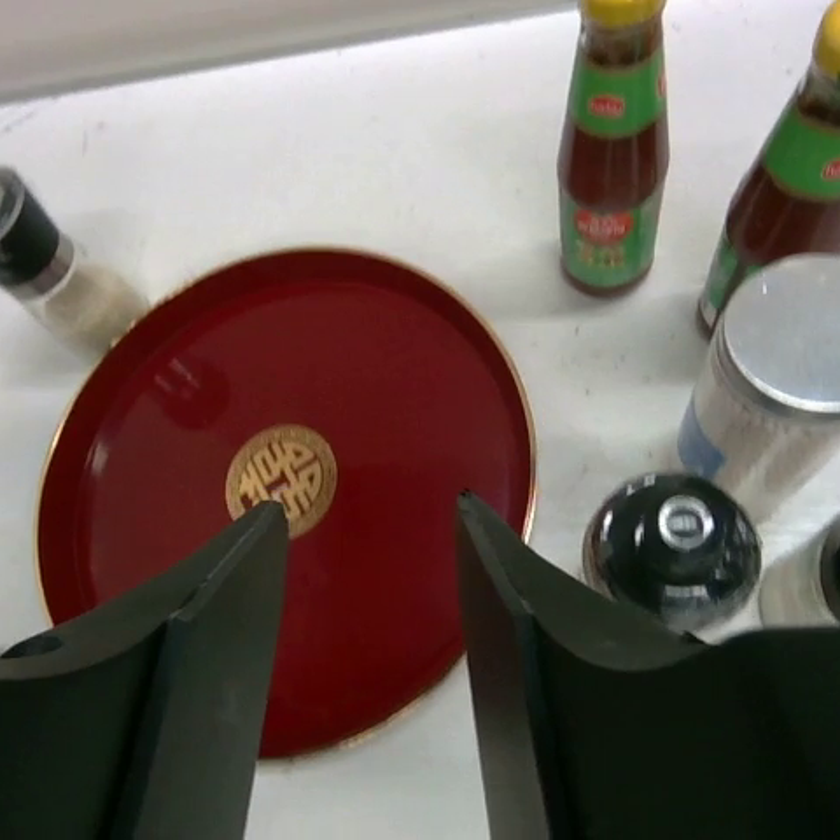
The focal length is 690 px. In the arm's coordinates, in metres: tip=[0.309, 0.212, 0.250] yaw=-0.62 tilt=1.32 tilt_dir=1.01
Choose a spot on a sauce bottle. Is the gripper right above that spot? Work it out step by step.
Sauce bottle: at (798, 202)
Where the gripper would land: (499, 648)
Gap right in the picture ≈ 0.145 m
Gap up in the picture ≈ 0.144 m
Picture right, in the arm's axes = (cos(yaw), sin(yaw)) = (cos(-0.62), sin(-0.62)) = (0.814, -0.581)
Picture up, in the arm's axes = (-sin(yaw), cos(yaw)) = (0.581, 0.814)
Move = gap right · picture right + gap up · picture up = 0.145 · (0.814, -0.581) + 0.144 · (0.581, 0.814) = (0.202, 0.033) m
Goal = tip + move = (0.309, 0.212) + (0.202, 0.033) = (0.511, 0.245) m
Distance to move = √(0.202² + 0.033²) = 0.205 m
Lined up (within 0.02 m)? 0.205 ≥ 0.02, so no
